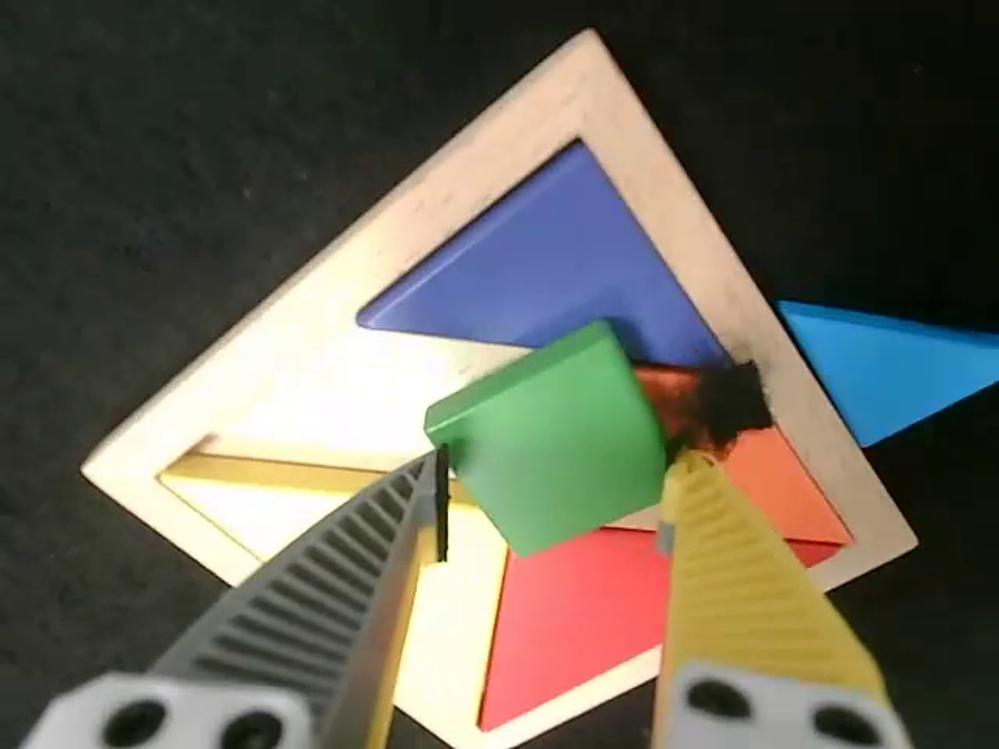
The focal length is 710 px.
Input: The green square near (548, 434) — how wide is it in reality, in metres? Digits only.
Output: 0.034
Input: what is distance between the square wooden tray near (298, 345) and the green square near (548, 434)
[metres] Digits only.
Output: 0.045
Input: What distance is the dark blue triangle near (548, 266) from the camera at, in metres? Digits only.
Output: 0.114
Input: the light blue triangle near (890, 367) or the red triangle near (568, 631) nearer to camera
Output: light blue triangle
